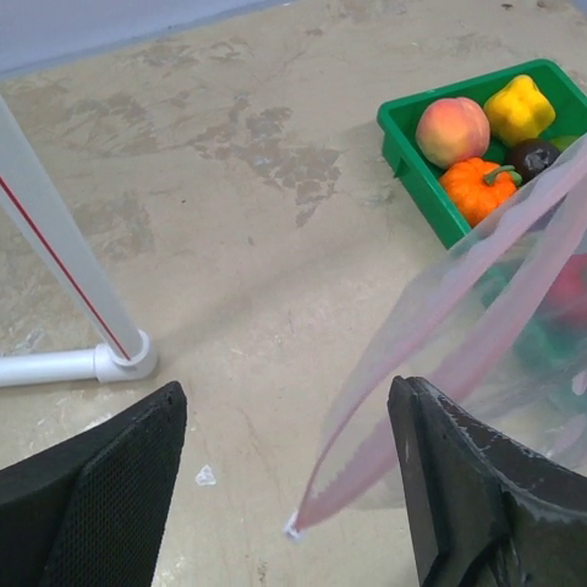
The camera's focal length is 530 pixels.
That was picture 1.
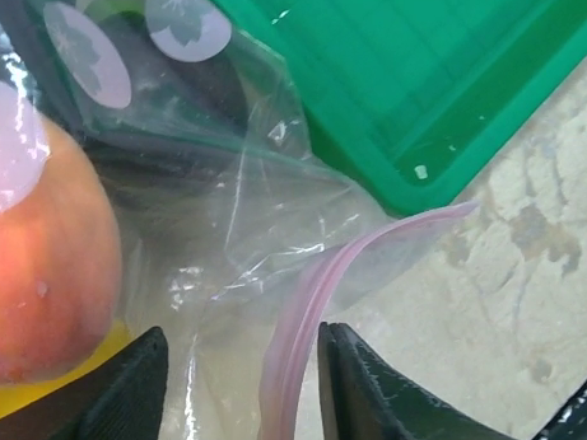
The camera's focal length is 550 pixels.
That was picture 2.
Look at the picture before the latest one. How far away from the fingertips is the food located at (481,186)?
~0.442 m
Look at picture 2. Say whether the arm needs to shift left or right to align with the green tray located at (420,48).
right
